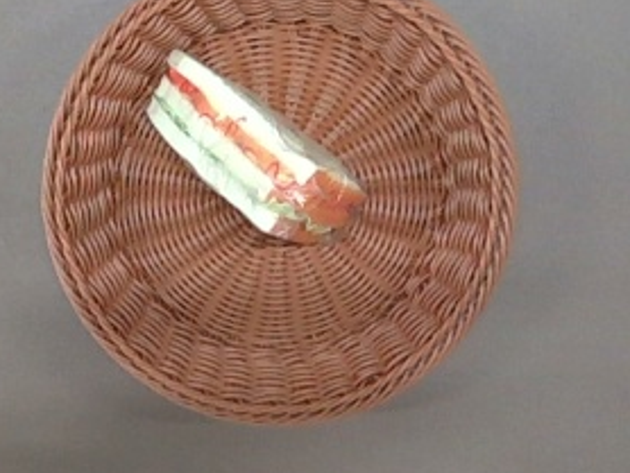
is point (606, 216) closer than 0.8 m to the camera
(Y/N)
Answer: Y
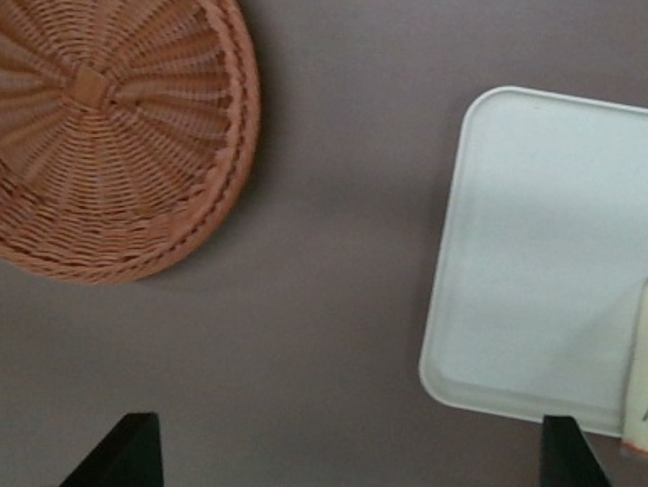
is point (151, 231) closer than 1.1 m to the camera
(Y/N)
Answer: Y
